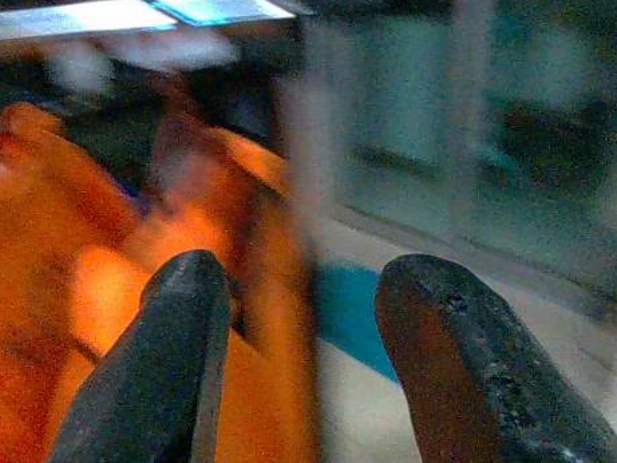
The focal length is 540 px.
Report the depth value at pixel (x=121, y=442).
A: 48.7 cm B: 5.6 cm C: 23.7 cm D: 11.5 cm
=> B
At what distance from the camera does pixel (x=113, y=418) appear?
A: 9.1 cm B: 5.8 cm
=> B
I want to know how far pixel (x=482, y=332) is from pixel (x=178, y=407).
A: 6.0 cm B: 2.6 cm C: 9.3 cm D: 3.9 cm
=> D
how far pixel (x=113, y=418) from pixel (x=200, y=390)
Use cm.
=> 1.0 cm.
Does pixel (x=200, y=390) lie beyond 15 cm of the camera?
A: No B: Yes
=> A
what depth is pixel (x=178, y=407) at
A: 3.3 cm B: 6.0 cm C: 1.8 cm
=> B
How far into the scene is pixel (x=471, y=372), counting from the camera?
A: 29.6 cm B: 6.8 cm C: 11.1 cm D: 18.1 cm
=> B
